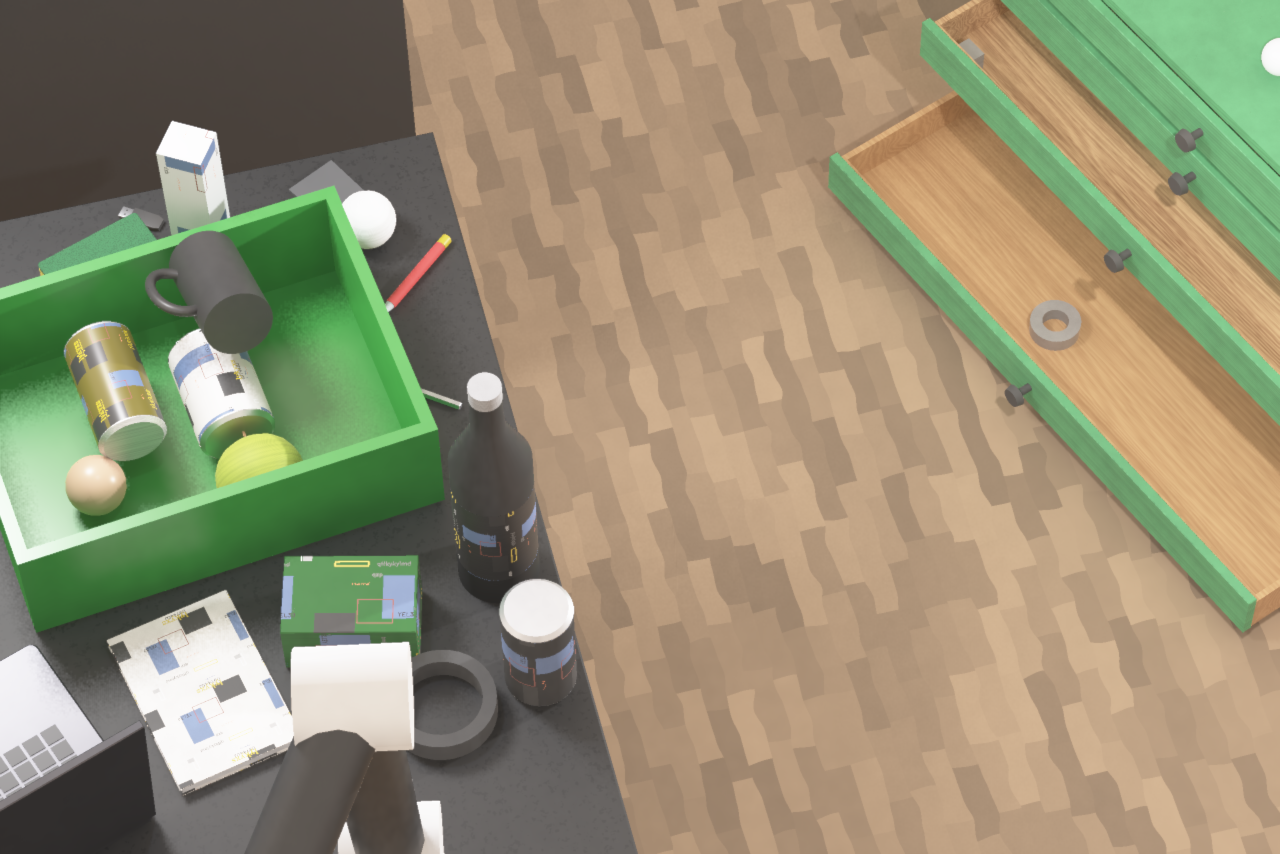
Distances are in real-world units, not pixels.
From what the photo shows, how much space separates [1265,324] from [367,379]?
4.097ft

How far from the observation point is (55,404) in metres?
3.821

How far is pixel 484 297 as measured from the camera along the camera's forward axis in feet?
15.927

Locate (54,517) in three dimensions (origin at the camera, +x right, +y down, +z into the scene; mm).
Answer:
(-550, 85, 3750)

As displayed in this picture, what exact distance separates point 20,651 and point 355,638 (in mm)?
314

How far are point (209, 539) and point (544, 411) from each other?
1138 millimetres

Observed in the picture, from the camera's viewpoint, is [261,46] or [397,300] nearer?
[397,300]

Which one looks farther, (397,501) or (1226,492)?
(1226,492)

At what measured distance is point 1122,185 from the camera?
4713 mm

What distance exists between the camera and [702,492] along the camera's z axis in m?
4.695

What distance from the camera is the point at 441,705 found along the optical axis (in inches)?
143.15

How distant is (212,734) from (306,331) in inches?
17.91

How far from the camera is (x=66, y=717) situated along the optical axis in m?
3.620

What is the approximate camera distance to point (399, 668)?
9.702 ft

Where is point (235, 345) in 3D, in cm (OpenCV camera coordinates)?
(-37.8, -7.6, 372.7)

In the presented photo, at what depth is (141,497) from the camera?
12.339 ft

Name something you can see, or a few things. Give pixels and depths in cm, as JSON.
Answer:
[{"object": "mug", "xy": [215, 292], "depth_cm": 370.4}, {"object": "can", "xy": [538, 642], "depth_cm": 353.5}]

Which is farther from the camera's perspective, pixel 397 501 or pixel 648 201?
pixel 648 201
